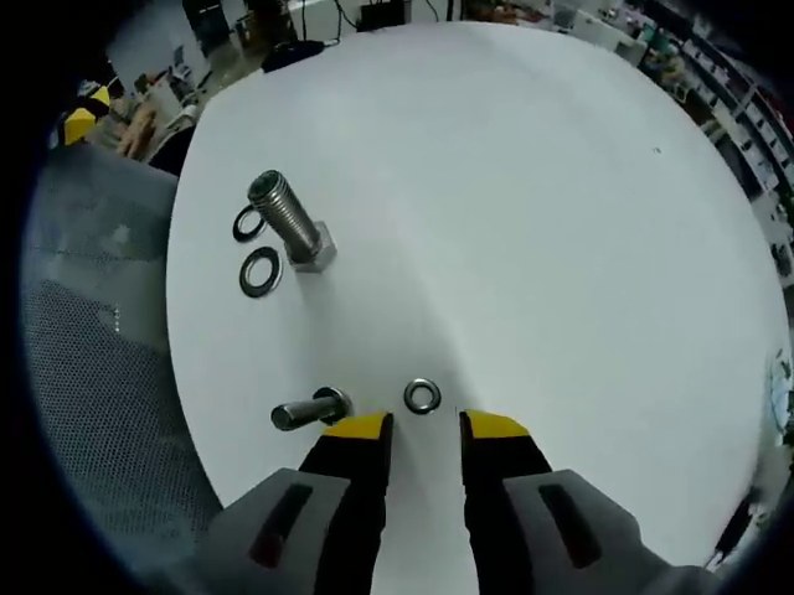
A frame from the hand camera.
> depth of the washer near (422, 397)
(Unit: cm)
Approx. 13.1 centimetres.
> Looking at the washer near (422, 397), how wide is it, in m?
Approx. 0.020 metres.
